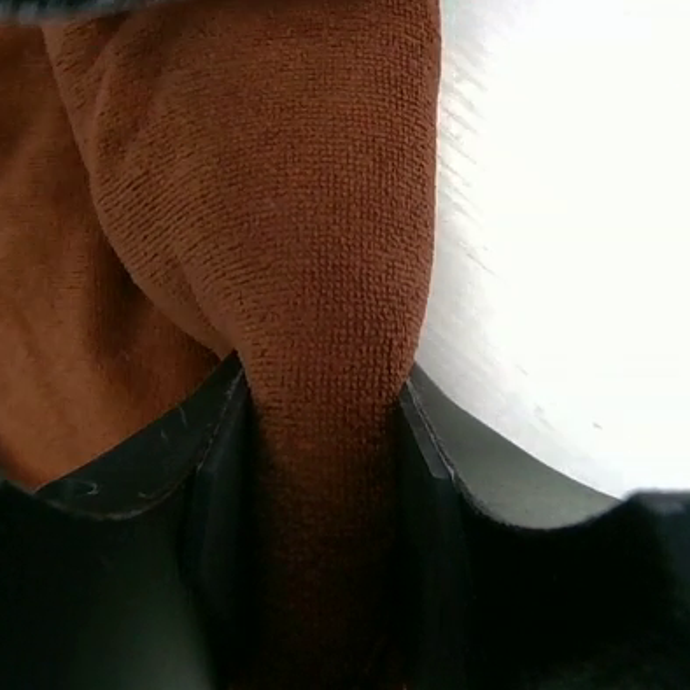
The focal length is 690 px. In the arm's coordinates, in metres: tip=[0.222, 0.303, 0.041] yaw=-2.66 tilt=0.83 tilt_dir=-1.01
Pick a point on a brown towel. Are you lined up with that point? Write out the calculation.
Brown towel: at (177, 183)
Going straight down, the gripper lands at: (322, 363)
Error right in the image ≈ -0.027 m
Error up in the image ≈ 0.038 m
Image right, in the arm's axes = (cos(yaw), sin(yaw)) = (cos(-2.66), sin(-2.66)) = (-0.886, -0.463)
Image up, in the arm's axes = (-sin(yaw), cos(yaw)) = (0.463, -0.886)
Move = error right × image right + error up × image up = -0.027 × (-0.886, -0.463) + 0.038 × (0.463, -0.886) = (0.042, -0.021) m
Target = tip + move = (0.222, 0.303) + (0.042, -0.021) = (0.264, 0.282) m
Distance to move = √(0.042² + (-0.021)²) = 0.047 m
Lined up (within 0.02 m)? 0.047 ≥ 0.02, so no
